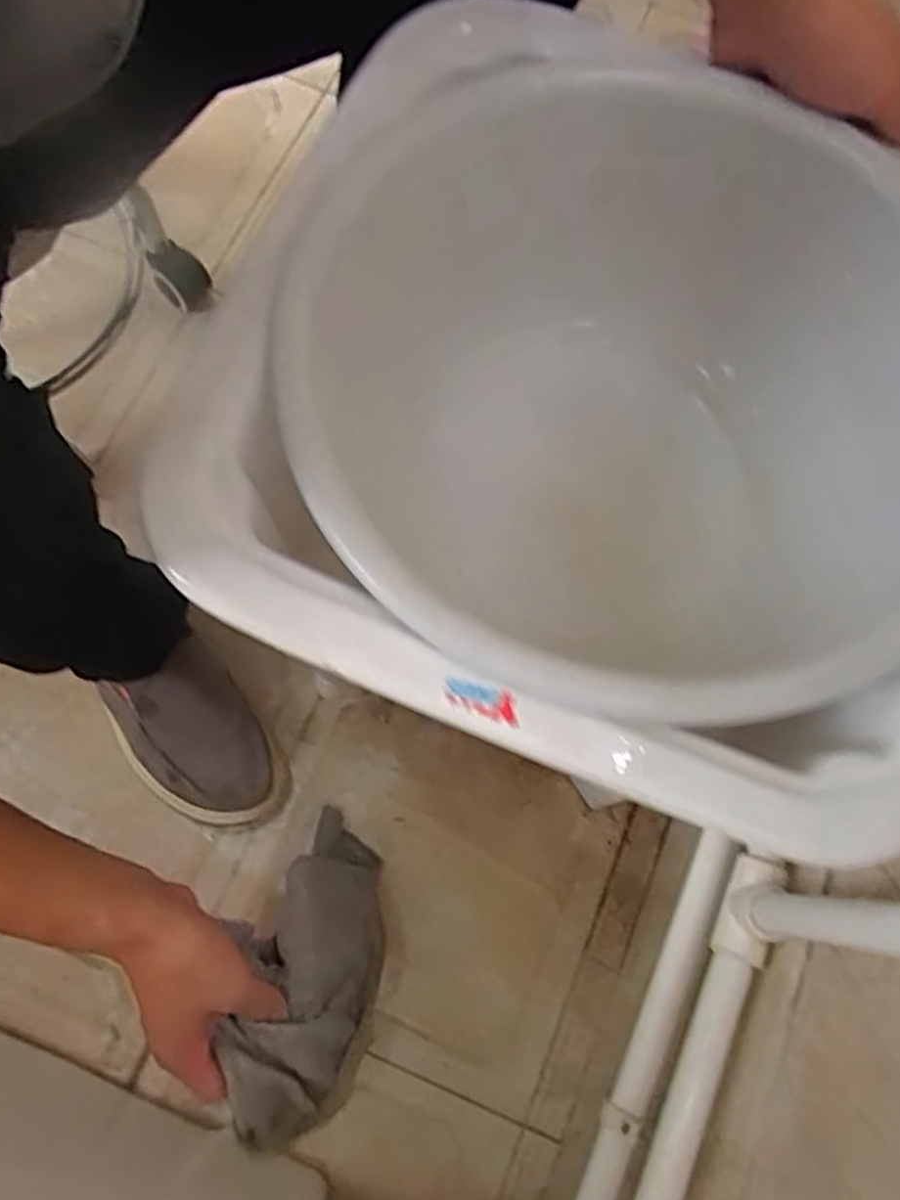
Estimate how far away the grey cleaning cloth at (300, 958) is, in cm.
55.8
